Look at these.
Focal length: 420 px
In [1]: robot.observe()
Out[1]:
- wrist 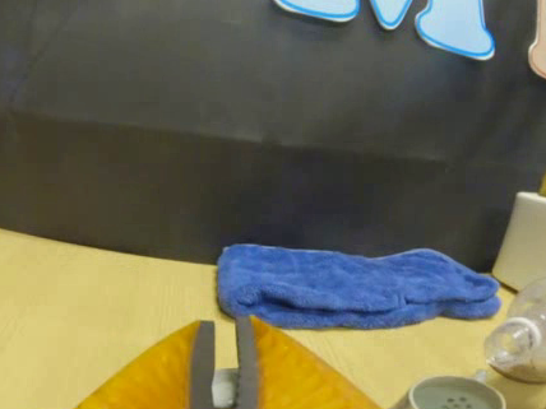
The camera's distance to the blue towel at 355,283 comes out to 47 centimeters.
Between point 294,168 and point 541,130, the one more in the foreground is point 294,168.
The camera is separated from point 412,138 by 56 centimeters.
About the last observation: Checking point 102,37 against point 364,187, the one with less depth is point 102,37.
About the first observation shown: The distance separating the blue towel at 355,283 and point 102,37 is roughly 45 centimeters.
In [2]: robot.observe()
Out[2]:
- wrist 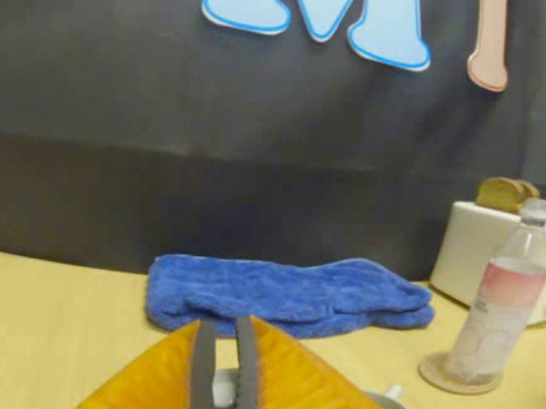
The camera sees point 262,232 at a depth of 58 centimeters.
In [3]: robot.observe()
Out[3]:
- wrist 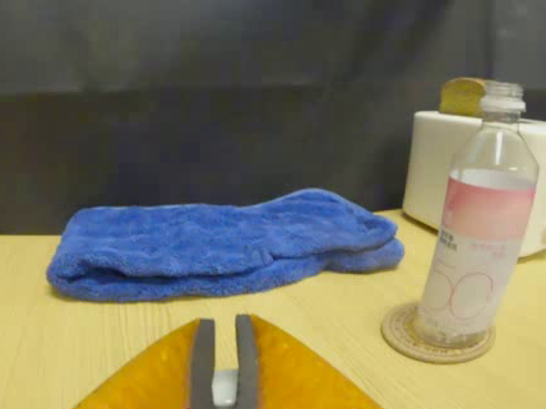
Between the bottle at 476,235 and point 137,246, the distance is 29 centimeters.
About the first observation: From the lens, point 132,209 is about 50 centimeters away.
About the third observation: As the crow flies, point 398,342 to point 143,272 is 22 centimeters.
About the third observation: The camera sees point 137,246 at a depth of 37 centimeters.
